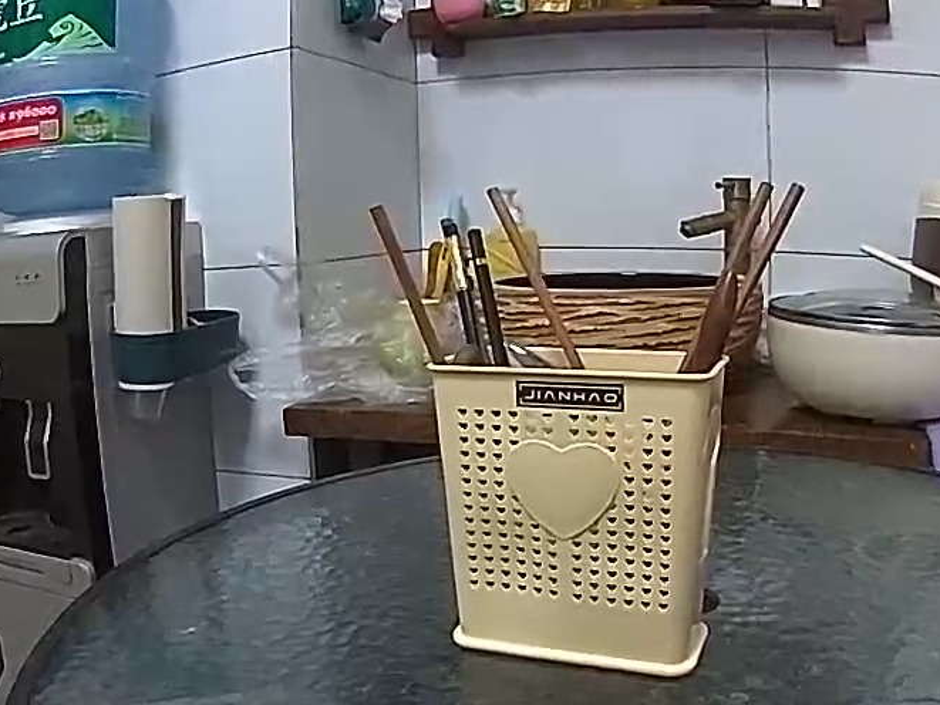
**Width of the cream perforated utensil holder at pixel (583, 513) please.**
Roughly 13.5 cm

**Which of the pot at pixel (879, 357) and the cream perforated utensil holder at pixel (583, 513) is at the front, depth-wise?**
The cream perforated utensil holder

